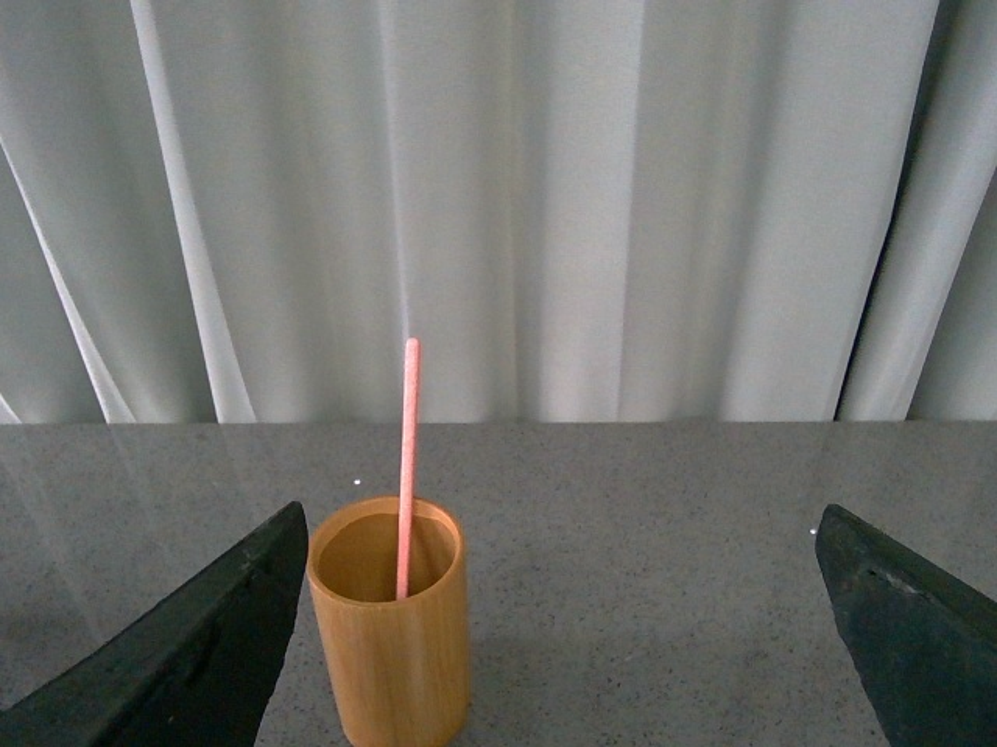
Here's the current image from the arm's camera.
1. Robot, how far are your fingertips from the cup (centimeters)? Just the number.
23.5
